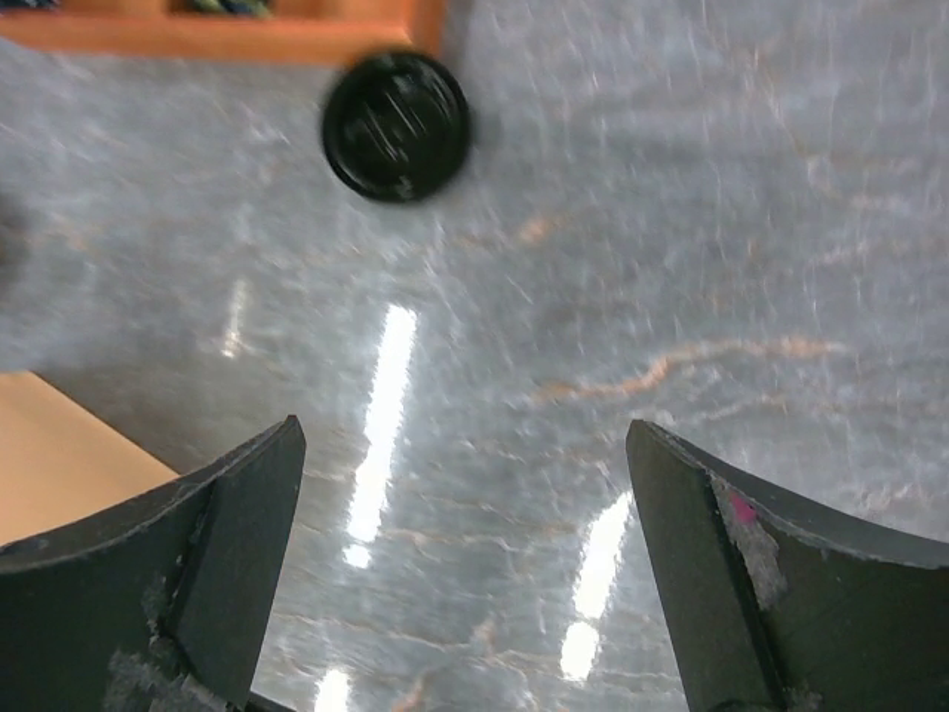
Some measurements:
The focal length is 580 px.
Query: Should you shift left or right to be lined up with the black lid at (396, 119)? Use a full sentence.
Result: Relative to the gripper, the black lid at (396, 119) is on the left.
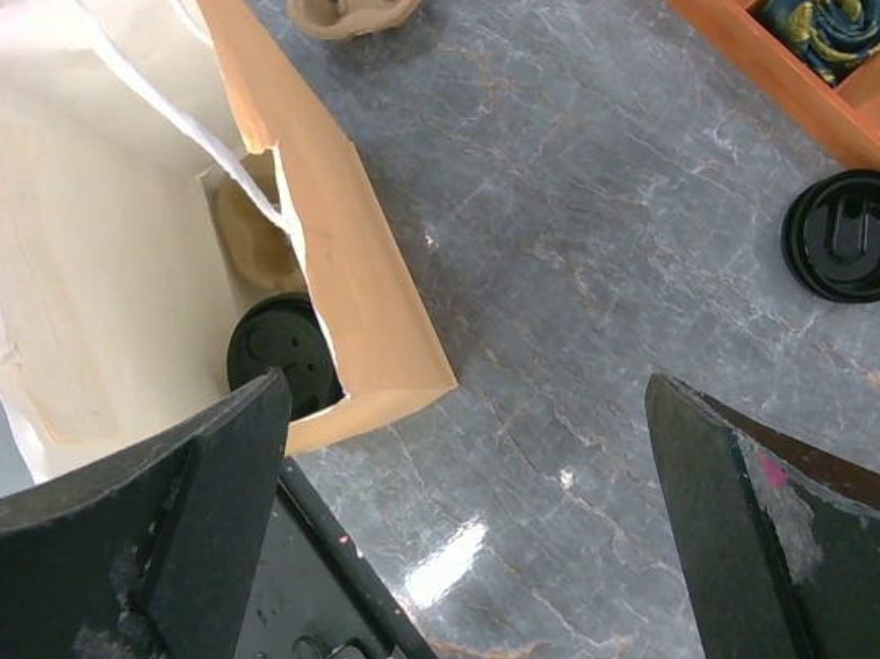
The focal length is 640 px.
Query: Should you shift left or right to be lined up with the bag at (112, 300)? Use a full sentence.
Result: Relative to the gripper, the bag at (112, 300) is on the left.
